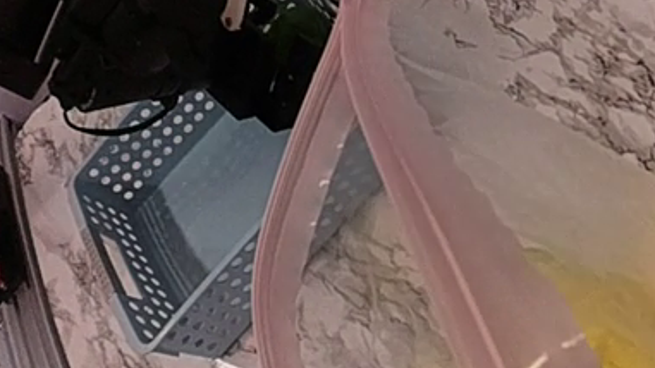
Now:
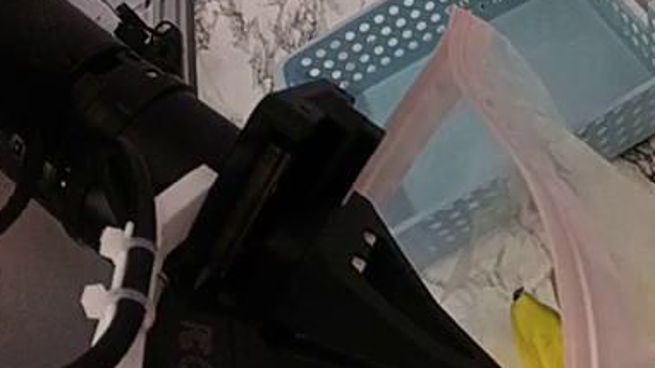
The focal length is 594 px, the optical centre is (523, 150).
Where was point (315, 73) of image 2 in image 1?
[106, 180]
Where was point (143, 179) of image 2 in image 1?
moved
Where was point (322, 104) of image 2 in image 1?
moved
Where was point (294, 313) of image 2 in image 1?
moved
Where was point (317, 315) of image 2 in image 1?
moved
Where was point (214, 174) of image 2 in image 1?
out of view
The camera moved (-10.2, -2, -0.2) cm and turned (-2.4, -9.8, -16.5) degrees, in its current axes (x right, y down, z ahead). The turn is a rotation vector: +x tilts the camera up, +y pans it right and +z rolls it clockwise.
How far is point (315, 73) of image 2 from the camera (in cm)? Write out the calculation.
In image 1: (106, 180)
Lens distortion: too large to triangulate
Depth by eye: about 50.6 cm
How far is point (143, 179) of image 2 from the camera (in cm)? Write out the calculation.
In image 1: it moved, so can't triangulate
Depth by eye: about 12.2 cm
